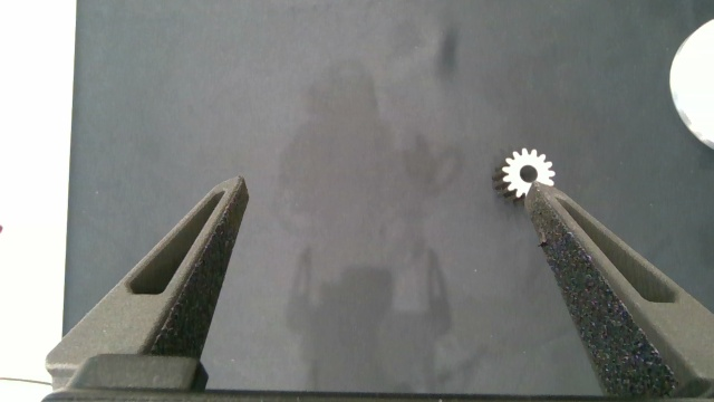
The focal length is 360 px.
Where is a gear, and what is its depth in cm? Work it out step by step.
Position in the image: (524, 169)
Edges: (494, 186), (547, 162)
Size in pixels = sqrt((547 - 494)**2 + (186 - 162)**2) = 58 px
True size ~ 4.6 cm
Distance = focal length * true size / size in pixels = 360 * 4.6 / 58 = 28.6 cm
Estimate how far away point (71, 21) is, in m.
0.340
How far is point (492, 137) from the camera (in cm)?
32.1
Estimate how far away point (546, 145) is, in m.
0.320
